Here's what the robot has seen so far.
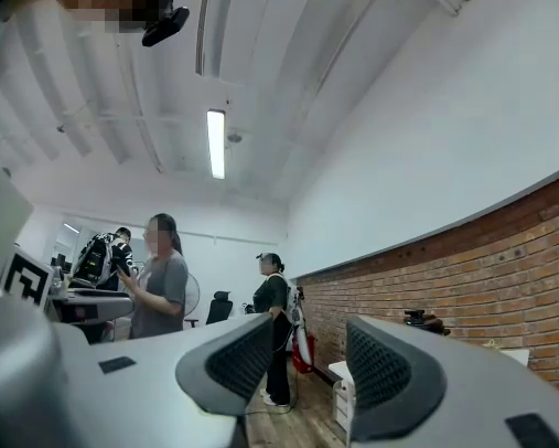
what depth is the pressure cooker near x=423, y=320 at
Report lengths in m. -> about 0.48 metres
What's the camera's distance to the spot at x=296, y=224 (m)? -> about 3.08 metres
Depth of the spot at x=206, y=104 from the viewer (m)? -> about 2.05 metres
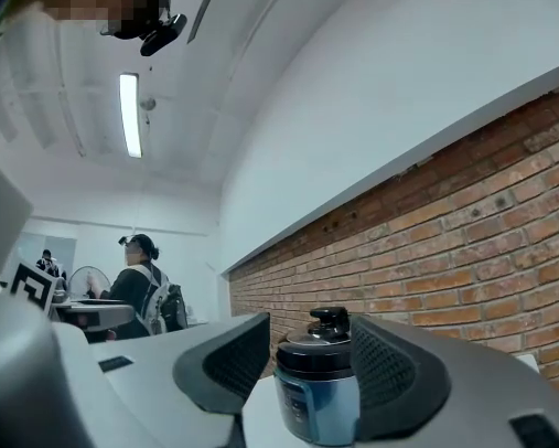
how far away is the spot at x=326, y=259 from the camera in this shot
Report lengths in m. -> about 0.83 metres
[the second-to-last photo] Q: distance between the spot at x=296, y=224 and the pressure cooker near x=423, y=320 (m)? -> about 2.65 metres
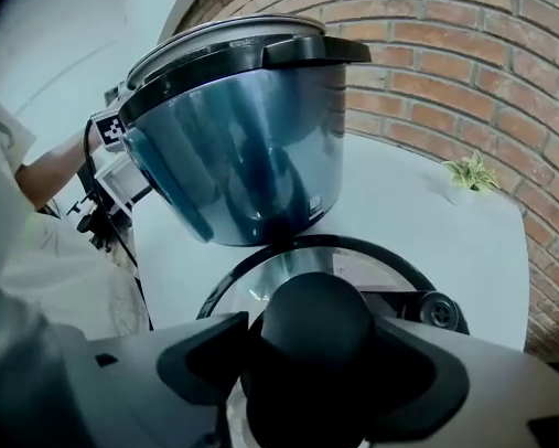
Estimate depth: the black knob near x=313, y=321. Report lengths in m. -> about 0.08 metres
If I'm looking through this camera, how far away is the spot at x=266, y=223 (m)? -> about 0.16 metres
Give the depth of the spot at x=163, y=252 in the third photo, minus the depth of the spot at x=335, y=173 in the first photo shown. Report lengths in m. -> -1.63 metres
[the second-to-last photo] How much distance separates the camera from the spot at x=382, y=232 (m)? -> about 0.58 metres
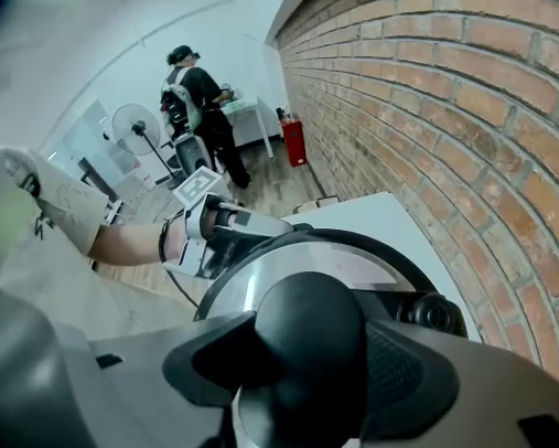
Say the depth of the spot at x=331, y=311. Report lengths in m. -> about 0.08 metres
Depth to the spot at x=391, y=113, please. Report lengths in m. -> about 0.35 metres
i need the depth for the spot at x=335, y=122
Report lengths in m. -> about 0.76 metres
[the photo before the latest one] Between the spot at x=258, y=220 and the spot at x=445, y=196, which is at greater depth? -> the spot at x=445, y=196
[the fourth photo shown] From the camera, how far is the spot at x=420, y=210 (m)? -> about 0.34 metres
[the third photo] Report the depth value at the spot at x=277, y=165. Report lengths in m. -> about 0.13 metres
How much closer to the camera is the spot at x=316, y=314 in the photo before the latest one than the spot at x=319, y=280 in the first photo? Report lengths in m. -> 2.11 metres
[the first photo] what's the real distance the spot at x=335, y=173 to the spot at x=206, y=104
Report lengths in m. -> about 2.03 metres
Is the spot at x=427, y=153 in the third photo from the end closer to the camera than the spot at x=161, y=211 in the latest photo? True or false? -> true
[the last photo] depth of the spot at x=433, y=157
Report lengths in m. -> about 0.26 metres
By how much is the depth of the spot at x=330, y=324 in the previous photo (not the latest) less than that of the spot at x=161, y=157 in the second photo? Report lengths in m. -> 2.46 metres
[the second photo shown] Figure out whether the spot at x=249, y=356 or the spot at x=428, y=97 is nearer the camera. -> the spot at x=249, y=356
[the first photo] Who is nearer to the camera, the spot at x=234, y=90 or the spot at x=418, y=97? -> the spot at x=418, y=97
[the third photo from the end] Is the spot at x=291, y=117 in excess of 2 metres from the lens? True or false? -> false
